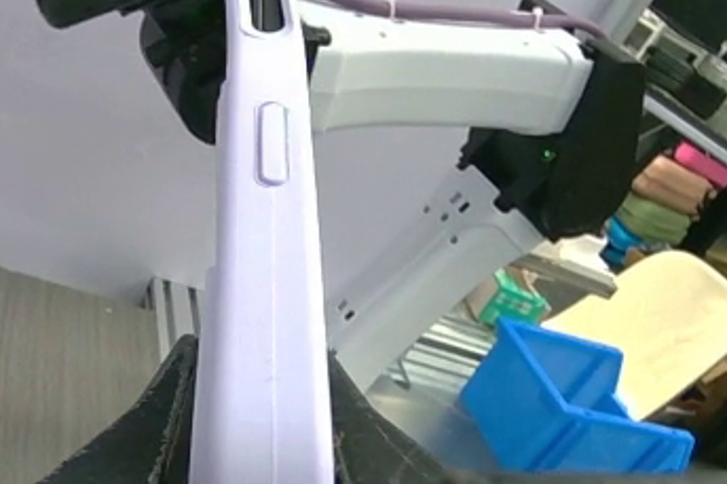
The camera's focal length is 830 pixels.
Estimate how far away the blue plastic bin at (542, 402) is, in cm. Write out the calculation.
Real size ≈ 24.6 cm
Edge pixels: (468, 382), (692, 445)
Size in the image = sqrt((692 - 468)^2 + (445 - 382)^2) = 233 px
Distance from the camera = focal length * real size / size in the image = 830 * 24.6 / 233 = 87.6 cm
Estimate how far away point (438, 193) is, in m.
0.559
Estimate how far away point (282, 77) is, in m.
0.119
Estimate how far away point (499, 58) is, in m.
0.435
